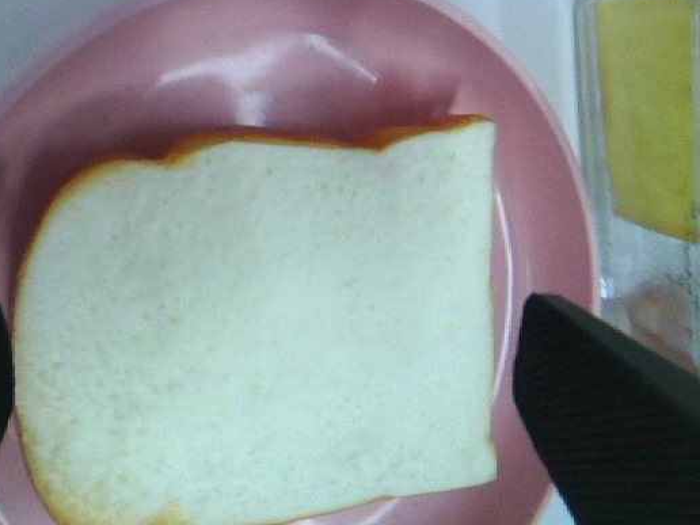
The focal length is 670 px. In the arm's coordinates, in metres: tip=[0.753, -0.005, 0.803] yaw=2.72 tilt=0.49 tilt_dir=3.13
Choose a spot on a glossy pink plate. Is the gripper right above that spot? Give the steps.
Glossy pink plate: pixel (318, 49)
Going straight down, the gripper lands at: (183, 276)
Offset right in the image ≈ 0.047 m
Offset up in the image ≈ 0.053 m
Image right, in the arm's axes = (cos(yaw), sin(yaw)) = (cos(2.72), sin(2.72)) = (-0.912, 0.409)
Image up, in the arm's axes = (-sin(yaw), cos(yaw)) = (-0.409, -0.912)
Move = offset right × image right + offset up × image up = 0.047 × (-0.912, 0.409) + 0.053 × (-0.409, -0.912) = (-0.065, -0.029) m
Target = tip + move = (0.753, -0.005) + (-0.065, -0.029) = (0.688, -0.034) m
Length of the move = √((-0.065)² + (-0.029)²) = 0.071 m
Lined up (within 0.02 m)? 0.071 ≥ 0.02, so no
